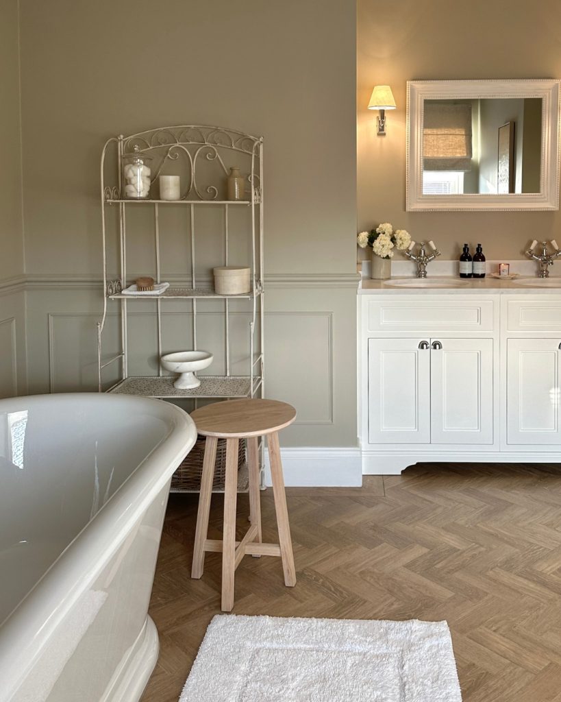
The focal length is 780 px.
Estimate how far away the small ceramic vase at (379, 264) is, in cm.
416.0
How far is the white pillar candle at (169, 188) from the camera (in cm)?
331.2
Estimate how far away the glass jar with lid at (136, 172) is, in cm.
326.4
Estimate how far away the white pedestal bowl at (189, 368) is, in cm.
335.2
